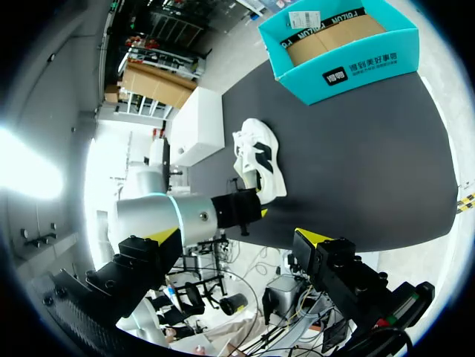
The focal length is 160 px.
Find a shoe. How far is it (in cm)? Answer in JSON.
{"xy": [256, 144], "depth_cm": 45.7}
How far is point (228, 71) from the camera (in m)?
2.207
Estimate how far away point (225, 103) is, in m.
0.722
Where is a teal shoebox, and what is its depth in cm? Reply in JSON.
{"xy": [314, 82], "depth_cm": 29.1}
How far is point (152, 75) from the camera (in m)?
2.525
